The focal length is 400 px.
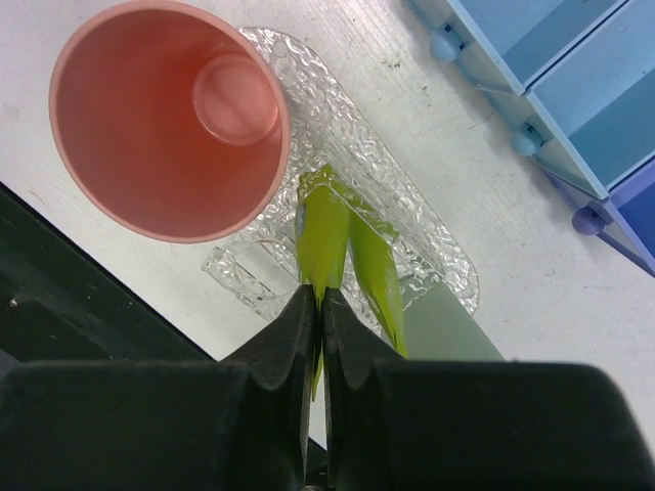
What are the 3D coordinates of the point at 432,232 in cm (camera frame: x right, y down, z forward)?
(8.1, -0.9, 30.6)

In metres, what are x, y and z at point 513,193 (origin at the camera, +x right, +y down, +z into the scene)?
(0.138, -0.037, 0.294)

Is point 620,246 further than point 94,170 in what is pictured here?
Yes

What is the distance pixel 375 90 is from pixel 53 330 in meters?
0.334

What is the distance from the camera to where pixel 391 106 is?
0.268m

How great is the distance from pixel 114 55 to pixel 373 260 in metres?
0.140

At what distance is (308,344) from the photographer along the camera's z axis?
98 mm

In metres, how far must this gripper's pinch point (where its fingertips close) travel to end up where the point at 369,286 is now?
0.044

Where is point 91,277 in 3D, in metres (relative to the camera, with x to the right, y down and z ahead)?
(-0.191, 0.028, 0.327)

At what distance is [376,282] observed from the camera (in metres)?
0.187

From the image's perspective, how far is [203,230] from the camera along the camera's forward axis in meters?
0.167

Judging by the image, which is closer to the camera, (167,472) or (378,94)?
(167,472)

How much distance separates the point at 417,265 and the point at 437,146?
0.100m

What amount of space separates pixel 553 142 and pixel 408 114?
0.307 ft

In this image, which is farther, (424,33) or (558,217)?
(558,217)

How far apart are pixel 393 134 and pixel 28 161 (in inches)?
10.26

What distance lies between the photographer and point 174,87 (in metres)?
0.231

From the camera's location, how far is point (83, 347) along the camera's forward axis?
0.356 metres

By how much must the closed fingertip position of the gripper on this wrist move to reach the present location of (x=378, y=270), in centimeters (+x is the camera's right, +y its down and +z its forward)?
(2.8, -0.6, 4.4)

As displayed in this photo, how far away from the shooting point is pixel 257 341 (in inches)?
3.55

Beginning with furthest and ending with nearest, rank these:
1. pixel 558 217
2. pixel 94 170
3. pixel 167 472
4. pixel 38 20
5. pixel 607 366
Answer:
pixel 607 366
pixel 558 217
pixel 38 20
pixel 94 170
pixel 167 472

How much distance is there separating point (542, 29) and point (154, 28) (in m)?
0.208

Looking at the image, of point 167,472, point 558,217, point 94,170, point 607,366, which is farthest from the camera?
point 607,366

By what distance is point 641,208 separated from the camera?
0.279 meters

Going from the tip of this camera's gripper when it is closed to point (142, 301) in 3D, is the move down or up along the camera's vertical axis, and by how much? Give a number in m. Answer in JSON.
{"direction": "down", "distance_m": 0.029}

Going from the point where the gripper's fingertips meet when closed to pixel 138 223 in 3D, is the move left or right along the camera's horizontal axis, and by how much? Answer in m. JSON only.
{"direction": "left", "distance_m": 0.073}

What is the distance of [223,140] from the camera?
0.270m
